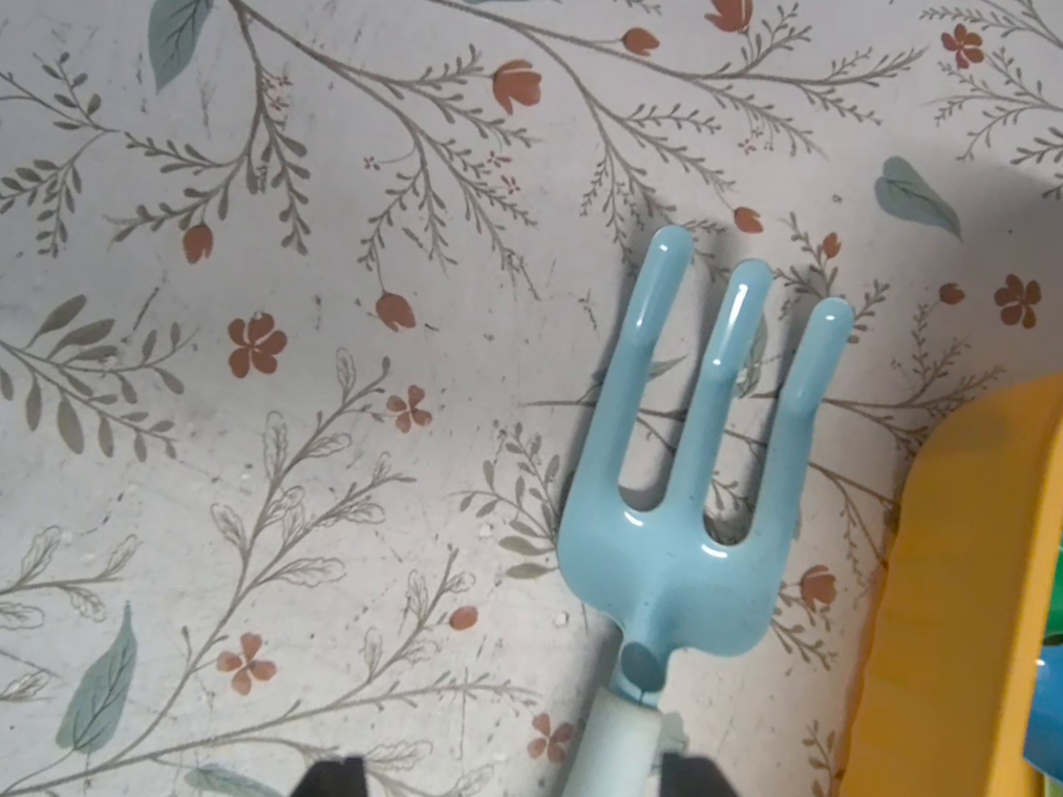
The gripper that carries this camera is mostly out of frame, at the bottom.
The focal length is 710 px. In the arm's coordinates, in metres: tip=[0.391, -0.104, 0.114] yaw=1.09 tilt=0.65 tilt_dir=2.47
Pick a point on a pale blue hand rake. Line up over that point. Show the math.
Pale blue hand rake: pixel (688, 589)
Spot straight below the gripper: (450, 655)
Offset right in the image ≈ 0.063 m
Offset up in the image ≈ 0.017 m
Image right, in the arm's axes = (cos(yaw), sin(yaw)) = (cos(1.09), sin(1.09)) = (0.462, 0.887)
Image up, in the arm's axes = (-sin(yaw), cos(yaw)) = (-0.887, 0.462)
Move = offset right * image right + offset up * image up = 0.063 * (0.462, 0.887) + 0.017 * (-0.887, 0.462) = (0.014, 0.064) m
New position = tip + move = (0.391, -0.104) + (0.014, 0.064) = (0.405, -0.040) m
Length of the move = sqrt(0.014^2 + 0.064^2) = 0.066 m
Already lined up (within 0.02 m)? 0.066 >= 0.02, so no
